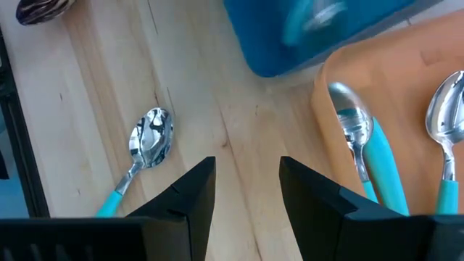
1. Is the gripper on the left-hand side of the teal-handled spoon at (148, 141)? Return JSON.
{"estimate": false}
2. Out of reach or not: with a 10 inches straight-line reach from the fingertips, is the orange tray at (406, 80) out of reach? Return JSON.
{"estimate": false}
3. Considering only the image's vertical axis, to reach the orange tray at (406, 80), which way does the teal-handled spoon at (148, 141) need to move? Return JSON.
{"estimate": "up"}
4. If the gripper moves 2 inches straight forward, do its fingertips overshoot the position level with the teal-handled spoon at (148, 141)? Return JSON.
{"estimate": false}
